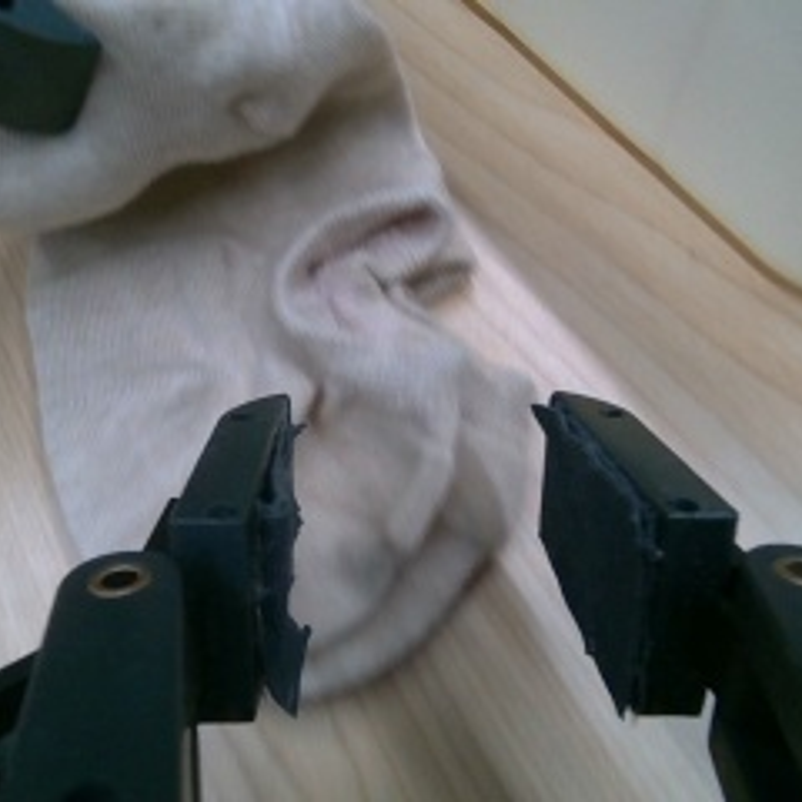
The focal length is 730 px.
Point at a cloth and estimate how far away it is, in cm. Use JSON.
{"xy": [235, 202], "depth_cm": 13.7}
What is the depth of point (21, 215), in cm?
11.4
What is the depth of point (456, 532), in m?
0.11
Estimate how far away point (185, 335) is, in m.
0.13
